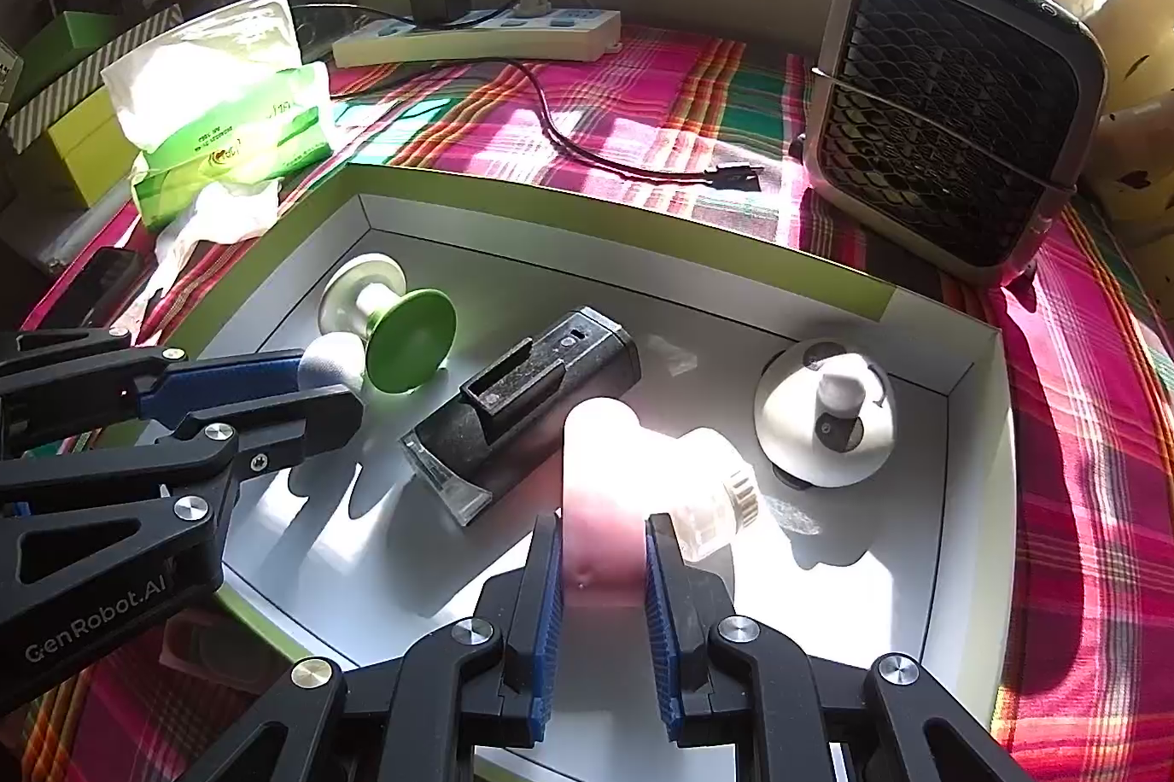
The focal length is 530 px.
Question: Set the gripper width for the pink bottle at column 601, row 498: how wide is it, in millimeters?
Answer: 17mm

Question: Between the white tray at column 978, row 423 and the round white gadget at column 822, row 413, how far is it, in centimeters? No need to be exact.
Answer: 5cm

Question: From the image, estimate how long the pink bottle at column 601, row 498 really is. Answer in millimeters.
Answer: 48mm

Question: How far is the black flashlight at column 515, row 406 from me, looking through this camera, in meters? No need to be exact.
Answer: 0.13m

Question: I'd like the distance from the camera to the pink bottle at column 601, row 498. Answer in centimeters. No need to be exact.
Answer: 11cm

